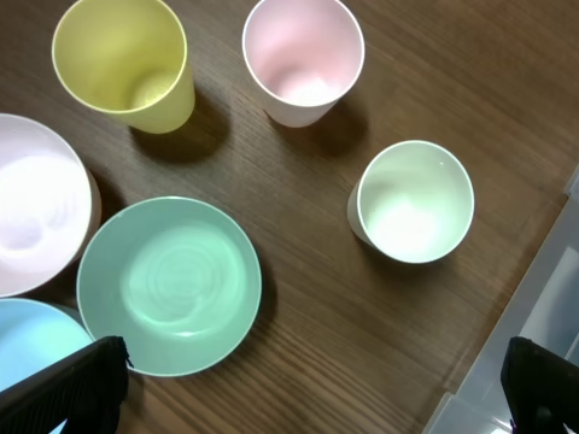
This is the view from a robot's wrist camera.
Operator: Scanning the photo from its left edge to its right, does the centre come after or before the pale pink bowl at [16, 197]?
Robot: after
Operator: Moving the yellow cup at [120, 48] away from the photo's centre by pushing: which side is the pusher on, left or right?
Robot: right
